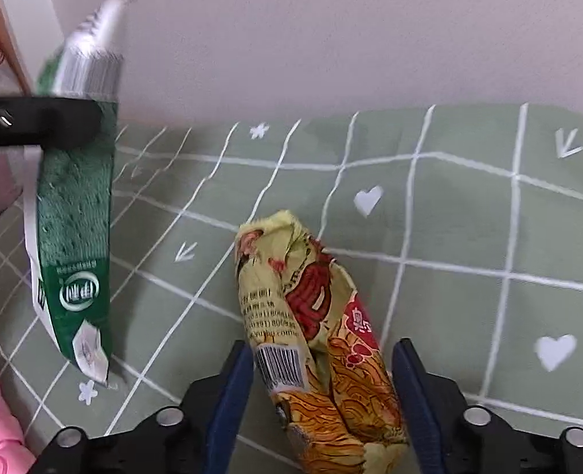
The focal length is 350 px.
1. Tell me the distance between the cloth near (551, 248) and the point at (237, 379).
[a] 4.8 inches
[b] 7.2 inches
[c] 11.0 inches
a
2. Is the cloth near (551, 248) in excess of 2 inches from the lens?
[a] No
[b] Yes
b
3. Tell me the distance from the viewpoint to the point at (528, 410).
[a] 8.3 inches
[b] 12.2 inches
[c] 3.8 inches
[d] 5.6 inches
c
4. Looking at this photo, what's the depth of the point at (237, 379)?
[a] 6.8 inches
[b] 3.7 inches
b
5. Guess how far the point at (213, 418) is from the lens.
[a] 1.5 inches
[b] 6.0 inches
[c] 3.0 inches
c
